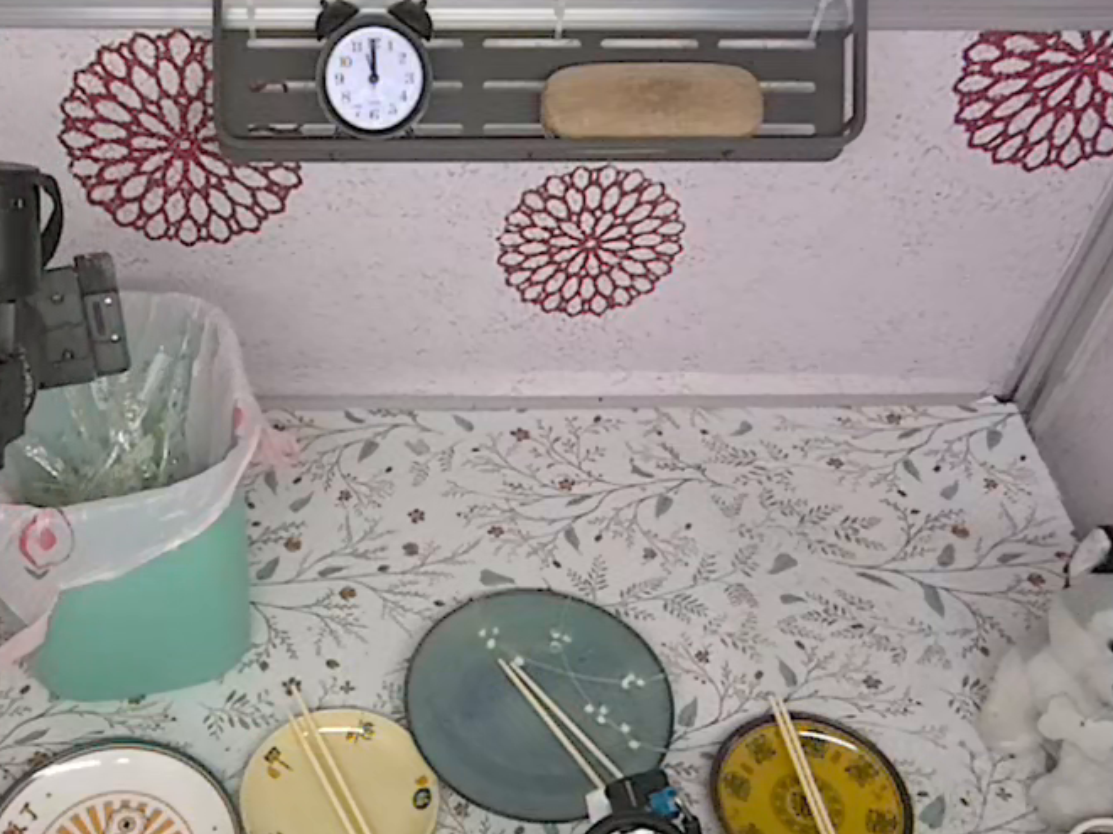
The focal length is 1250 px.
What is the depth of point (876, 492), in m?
1.18
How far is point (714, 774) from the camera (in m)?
0.97
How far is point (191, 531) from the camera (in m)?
0.83
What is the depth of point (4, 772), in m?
0.99
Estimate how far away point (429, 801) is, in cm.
95.6
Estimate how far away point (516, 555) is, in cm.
113.0
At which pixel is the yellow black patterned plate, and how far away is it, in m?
(761, 806), 0.963 m
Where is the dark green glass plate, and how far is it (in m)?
(476, 733), 0.995 m
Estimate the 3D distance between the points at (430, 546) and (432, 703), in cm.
18.0
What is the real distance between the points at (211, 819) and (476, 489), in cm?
41.0
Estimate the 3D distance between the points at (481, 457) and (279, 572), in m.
0.23
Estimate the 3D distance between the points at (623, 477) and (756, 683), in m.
0.24
